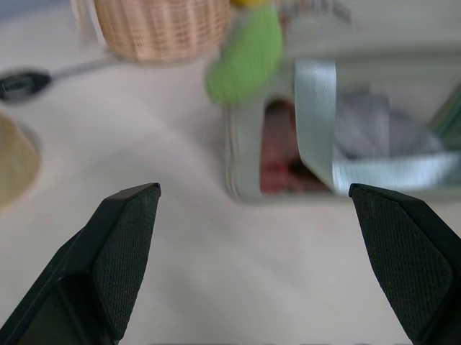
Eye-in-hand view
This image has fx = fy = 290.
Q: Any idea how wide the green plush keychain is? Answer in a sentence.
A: My estimate is 0.031 m.
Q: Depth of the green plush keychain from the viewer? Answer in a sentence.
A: The green plush keychain sits about 0.155 m away.
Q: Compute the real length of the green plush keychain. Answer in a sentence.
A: I make the green plush keychain about 0.060 m.
